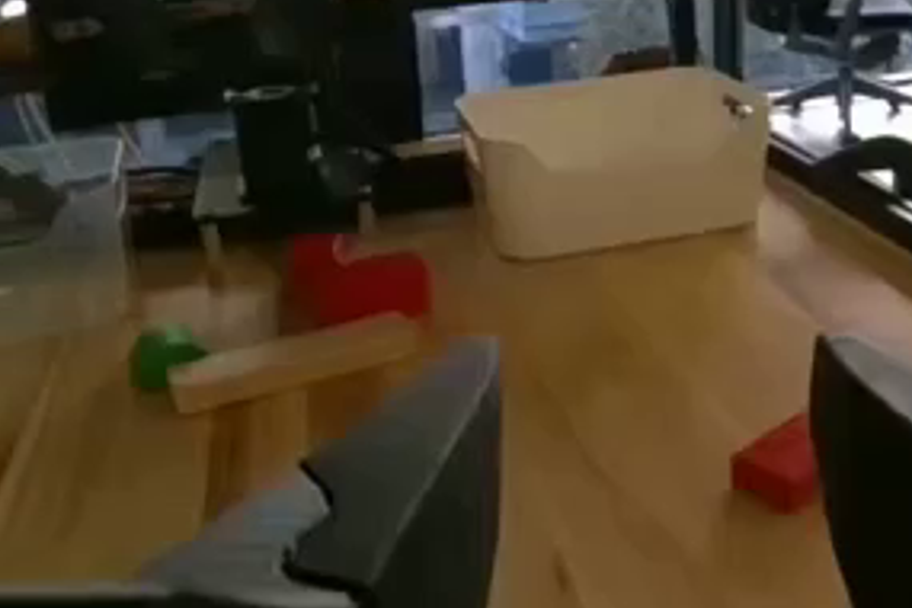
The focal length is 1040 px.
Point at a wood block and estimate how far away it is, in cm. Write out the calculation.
Location: (276, 366)
Edge pixels: (171, 392), (416, 330)
Apparent size = √((416 − 171)² + (392 − 330)²) = 253 px
Actual size ≈ 12.5 cm
Depth = focal length × actual size / apparent size = 1040 × 12.5 / 253 = 51.4 cm
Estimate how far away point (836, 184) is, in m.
0.729
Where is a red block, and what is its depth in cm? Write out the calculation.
Location: (776, 468)
Edge pixels: (763, 437), (799, 508)
Apparent size = √((799 − 763)² + (508 − 437)²) = 80 px
Actual size ≈ 3.1 cm
Depth = focal length × actual size / apparent size = 1040 × 3.1 / 80 = 40.3 cm
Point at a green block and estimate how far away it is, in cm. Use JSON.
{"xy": [161, 350], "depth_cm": 53.2}
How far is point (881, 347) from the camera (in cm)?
52.8
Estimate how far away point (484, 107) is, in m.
0.760
